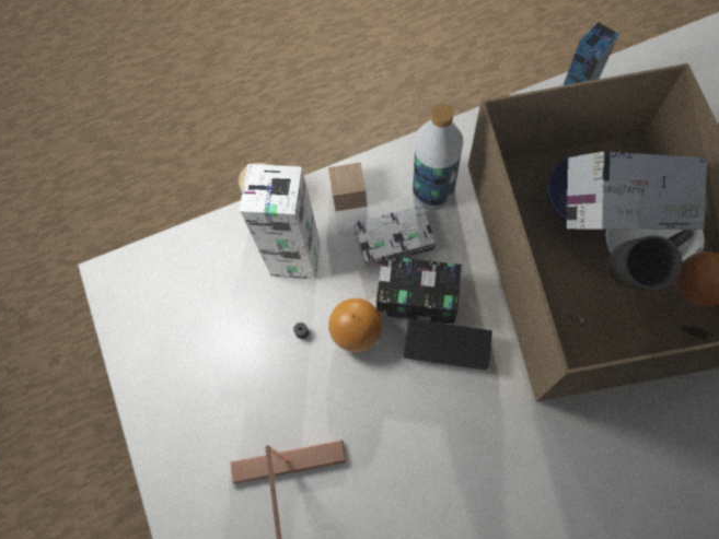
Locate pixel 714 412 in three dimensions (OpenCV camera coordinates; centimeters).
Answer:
(49.2, 19.9, 87.4)

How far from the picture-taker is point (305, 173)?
1.886 m

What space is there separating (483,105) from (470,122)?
19.4 centimetres

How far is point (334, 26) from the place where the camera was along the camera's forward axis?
6.899ft

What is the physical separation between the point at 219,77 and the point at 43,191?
65.6 cm

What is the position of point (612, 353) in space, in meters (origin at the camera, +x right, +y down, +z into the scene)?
(0.366, 0.122, 0.910)

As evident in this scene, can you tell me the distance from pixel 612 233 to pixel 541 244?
4.23 inches

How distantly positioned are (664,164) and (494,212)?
23.5cm

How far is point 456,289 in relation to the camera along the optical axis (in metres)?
0.898

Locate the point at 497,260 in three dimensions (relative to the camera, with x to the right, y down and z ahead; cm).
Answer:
(21.1, -1.3, 96.4)

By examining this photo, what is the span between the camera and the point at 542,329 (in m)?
0.798

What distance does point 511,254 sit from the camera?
0.877 metres

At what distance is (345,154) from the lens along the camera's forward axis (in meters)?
1.905

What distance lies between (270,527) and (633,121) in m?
0.823

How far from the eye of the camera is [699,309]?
36.59 inches

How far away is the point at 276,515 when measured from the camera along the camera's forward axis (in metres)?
0.694

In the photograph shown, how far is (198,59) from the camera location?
2.078m

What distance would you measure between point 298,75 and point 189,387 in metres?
1.366
